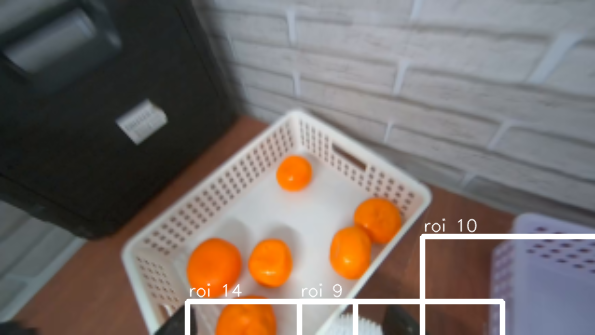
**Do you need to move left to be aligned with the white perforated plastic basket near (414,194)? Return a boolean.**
false

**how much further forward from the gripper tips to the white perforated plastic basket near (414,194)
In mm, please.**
201 millimetres

